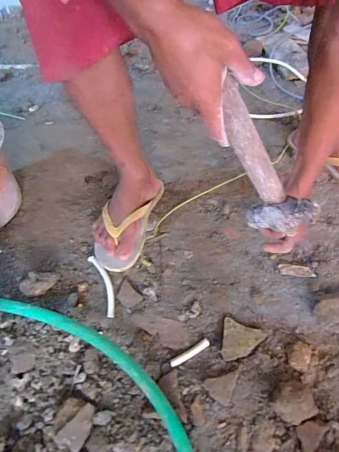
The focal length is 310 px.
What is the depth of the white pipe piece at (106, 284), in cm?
55.9
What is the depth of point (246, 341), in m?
0.488
